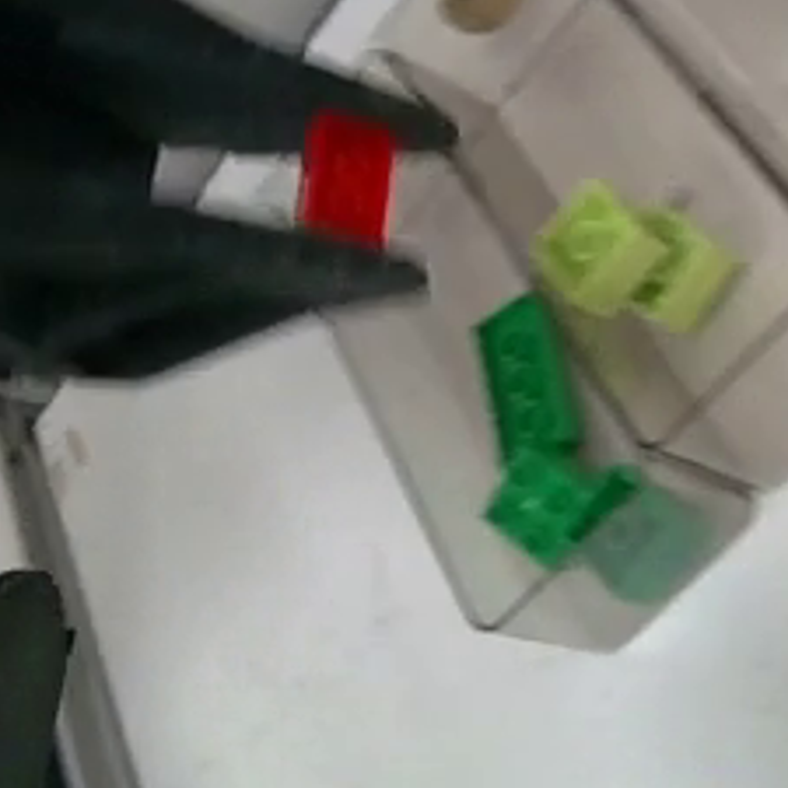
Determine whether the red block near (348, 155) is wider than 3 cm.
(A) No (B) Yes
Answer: (A) No
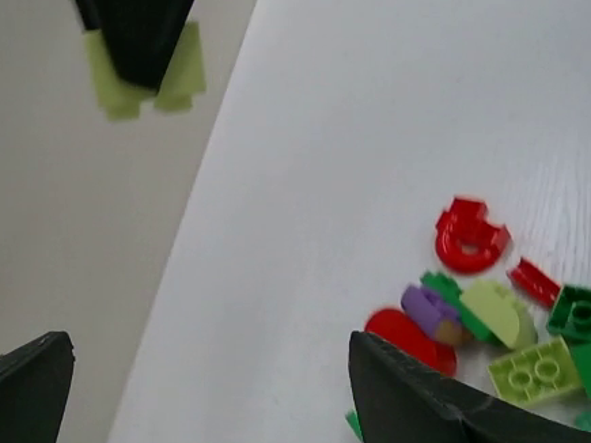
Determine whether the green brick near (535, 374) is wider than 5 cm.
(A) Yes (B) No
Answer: (B) No
